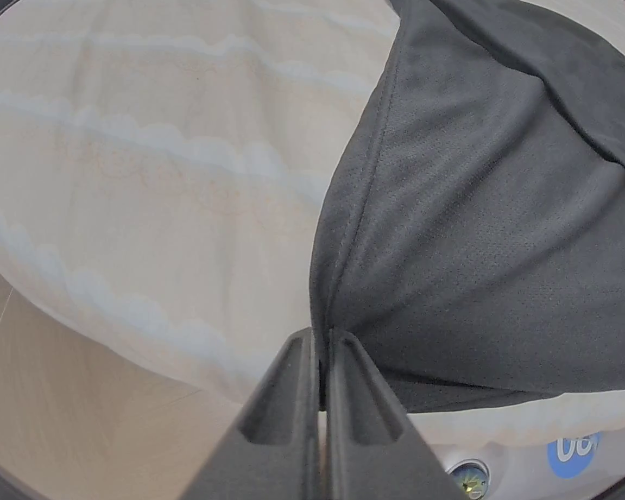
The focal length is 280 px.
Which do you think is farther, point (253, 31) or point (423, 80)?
point (253, 31)

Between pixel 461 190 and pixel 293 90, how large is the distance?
102mm

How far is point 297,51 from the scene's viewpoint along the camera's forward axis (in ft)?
0.495

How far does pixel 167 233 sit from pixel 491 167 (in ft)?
0.477

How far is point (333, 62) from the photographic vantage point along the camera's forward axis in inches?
5.89

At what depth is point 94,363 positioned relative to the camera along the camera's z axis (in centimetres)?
46.8

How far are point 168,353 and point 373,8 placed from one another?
0.885 ft

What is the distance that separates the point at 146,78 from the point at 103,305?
128 mm

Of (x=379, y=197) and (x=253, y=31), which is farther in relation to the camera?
(x=253, y=31)

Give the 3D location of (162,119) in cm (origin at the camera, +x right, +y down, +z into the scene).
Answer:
(-7.9, -6.4, 12.5)

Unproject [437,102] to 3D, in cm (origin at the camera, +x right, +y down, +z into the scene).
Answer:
(6.5, -7.4, 12.4)

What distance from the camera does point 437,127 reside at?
0.391ft

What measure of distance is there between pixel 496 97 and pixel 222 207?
158 mm

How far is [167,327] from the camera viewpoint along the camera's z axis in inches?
4.13

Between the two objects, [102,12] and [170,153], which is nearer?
[170,153]

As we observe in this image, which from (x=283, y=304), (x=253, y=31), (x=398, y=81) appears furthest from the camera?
(x=253, y=31)

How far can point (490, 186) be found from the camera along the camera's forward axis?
11.0 centimetres

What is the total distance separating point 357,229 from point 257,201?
0.043 meters

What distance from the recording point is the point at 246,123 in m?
0.127

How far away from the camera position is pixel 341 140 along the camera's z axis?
0.422ft

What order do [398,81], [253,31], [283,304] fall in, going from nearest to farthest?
[283,304], [398,81], [253,31]

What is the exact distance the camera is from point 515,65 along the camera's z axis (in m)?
0.139

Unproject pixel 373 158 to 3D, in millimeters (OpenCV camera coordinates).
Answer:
(26, -38, 114)
